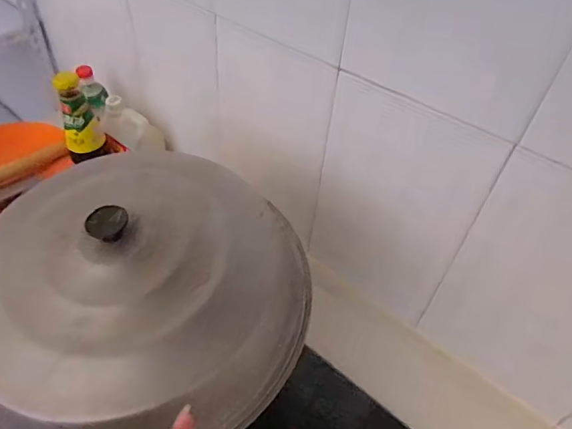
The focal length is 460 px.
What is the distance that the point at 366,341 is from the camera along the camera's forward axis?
2.057 ft

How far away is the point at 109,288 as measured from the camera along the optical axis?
0.410 meters

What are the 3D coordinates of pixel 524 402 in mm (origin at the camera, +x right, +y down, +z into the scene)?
(300, 237, 604)

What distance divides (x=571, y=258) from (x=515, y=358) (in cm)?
17.7

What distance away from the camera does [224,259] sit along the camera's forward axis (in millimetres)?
433

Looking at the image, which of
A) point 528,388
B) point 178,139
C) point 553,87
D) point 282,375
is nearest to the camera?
point 553,87

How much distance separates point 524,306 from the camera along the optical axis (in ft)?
1.777

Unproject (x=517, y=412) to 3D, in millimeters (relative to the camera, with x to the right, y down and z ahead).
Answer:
(291, 250, 604)

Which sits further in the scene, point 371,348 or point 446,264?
point 371,348

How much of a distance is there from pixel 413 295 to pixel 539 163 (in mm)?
246

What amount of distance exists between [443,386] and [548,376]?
12.3 cm

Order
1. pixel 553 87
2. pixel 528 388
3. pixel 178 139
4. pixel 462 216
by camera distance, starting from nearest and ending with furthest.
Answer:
pixel 553 87 < pixel 462 216 < pixel 528 388 < pixel 178 139

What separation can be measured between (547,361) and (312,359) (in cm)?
27.7

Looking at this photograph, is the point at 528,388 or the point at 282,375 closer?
the point at 282,375

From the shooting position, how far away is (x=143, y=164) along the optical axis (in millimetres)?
549

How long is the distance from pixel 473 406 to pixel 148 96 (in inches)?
27.82

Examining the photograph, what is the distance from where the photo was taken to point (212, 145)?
75.4 cm

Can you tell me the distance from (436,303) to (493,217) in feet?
0.519

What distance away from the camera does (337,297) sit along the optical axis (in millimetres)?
619

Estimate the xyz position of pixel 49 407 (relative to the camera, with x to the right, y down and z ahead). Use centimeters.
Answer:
(-18.7, 15.2, 35.1)

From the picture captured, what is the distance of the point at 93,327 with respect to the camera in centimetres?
39.3

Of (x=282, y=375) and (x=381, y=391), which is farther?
(x=381, y=391)

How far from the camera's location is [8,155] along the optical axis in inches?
35.10
